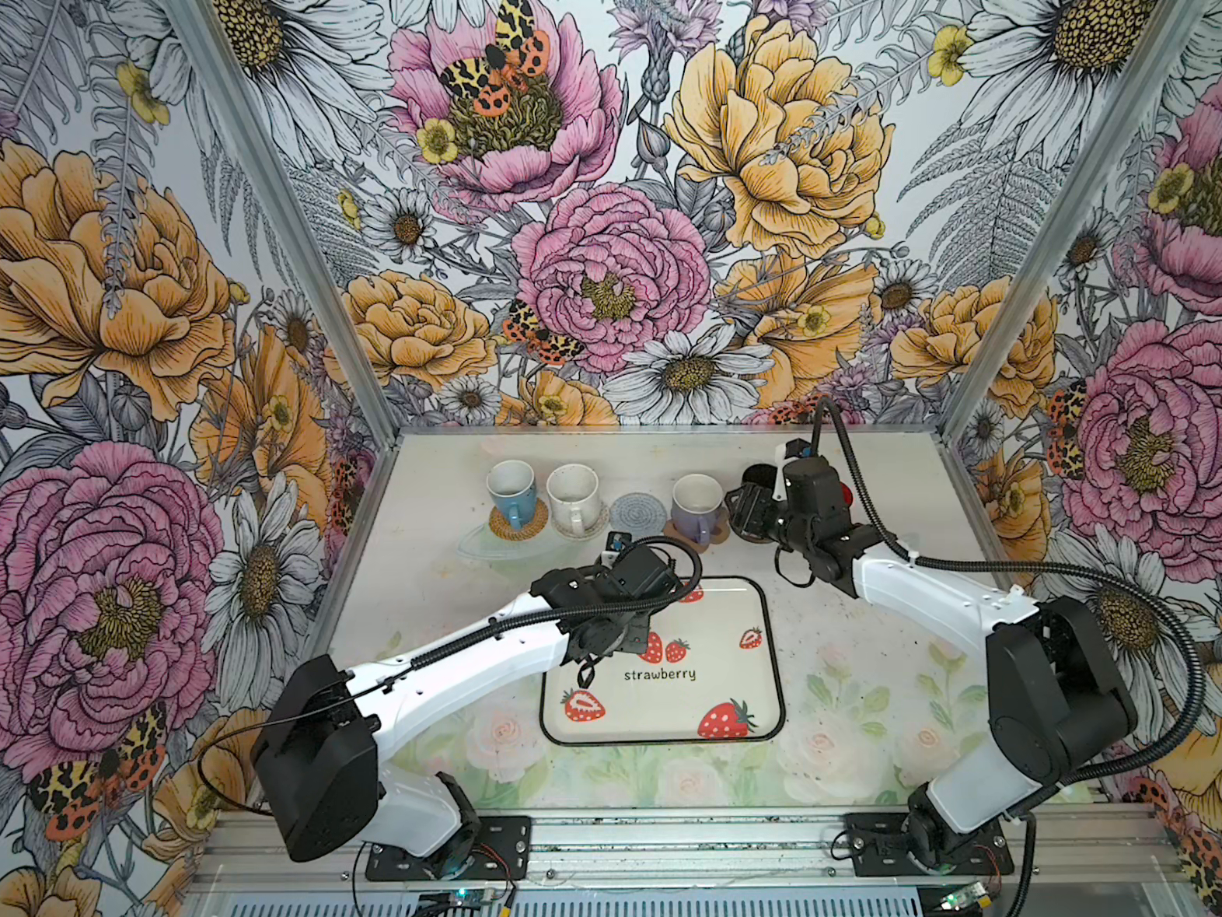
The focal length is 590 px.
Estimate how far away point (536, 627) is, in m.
0.530
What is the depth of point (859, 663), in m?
0.938
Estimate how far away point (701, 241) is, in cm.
98.1
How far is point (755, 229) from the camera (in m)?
0.970
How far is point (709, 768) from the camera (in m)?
0.816
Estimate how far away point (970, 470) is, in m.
1.233
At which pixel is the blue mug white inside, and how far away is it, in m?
(511, 484), 1.059 m
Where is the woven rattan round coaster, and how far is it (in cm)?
(530, 530), 107.7 cm
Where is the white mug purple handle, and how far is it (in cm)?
(696, 498), 108.5 cm
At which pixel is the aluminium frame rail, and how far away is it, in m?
(1127, 845), 0.767 m
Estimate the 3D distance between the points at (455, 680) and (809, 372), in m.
0.941
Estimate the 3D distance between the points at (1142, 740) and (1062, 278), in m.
0.704
